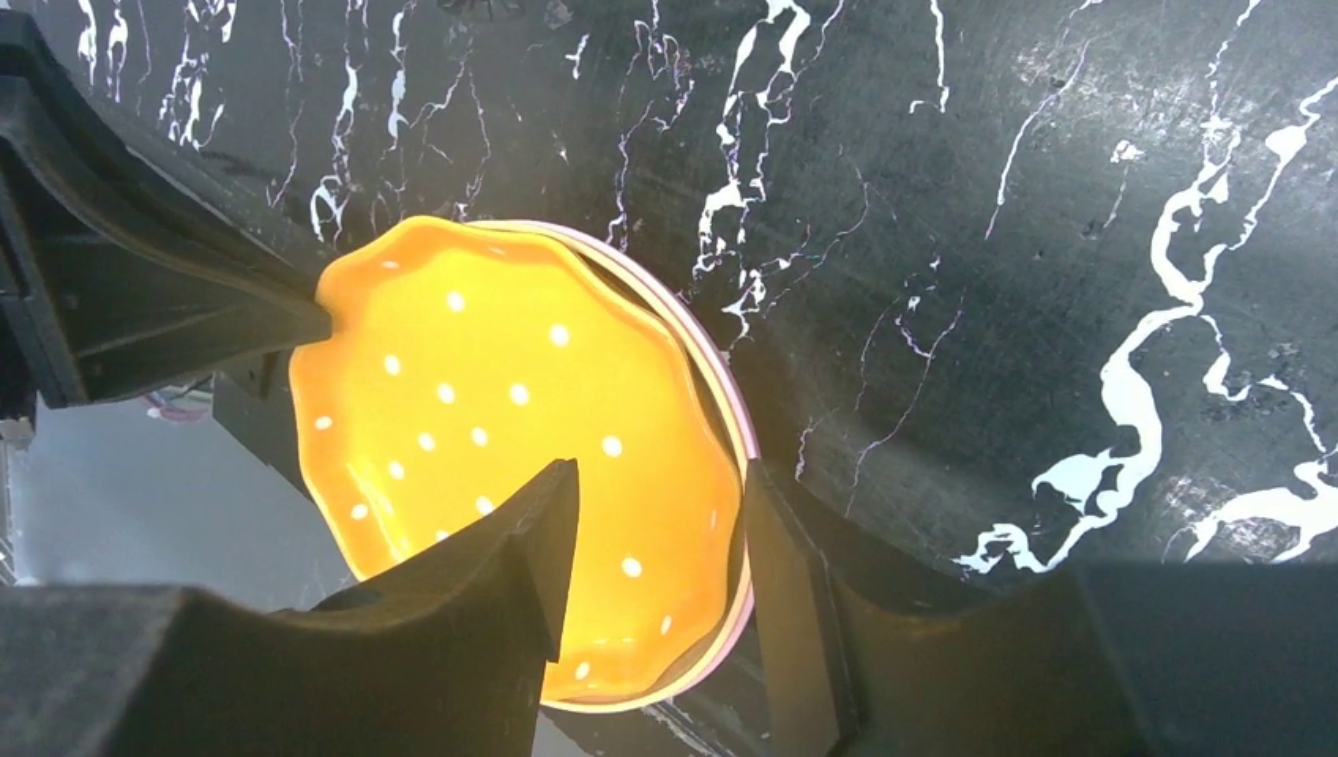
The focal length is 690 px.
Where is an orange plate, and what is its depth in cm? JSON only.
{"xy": [494, 369], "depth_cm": 26.2}
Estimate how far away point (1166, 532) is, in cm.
19.0
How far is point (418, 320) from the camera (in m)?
0.27
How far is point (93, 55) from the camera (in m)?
0.44
